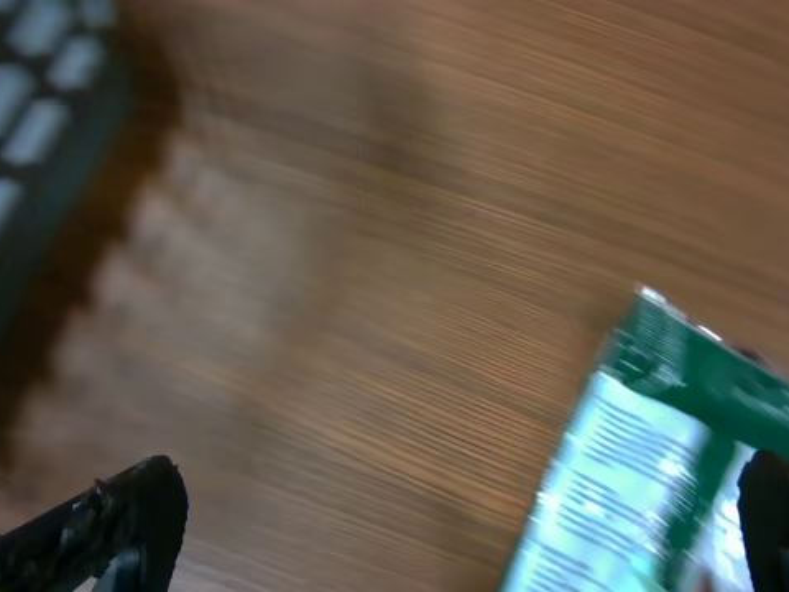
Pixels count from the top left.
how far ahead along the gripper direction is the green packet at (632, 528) The green packet at (632, 528) is 0.094 m ahead.
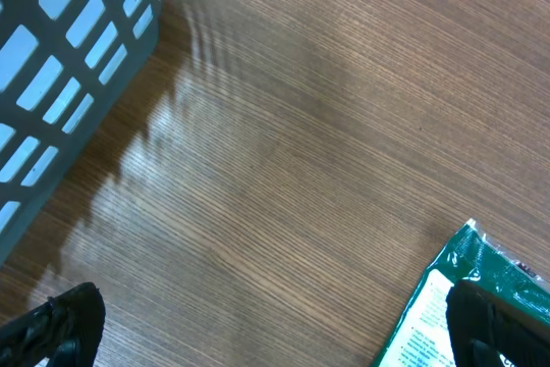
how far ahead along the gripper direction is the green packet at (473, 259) The green packet at (473, 259) is 0.127 m ahead.
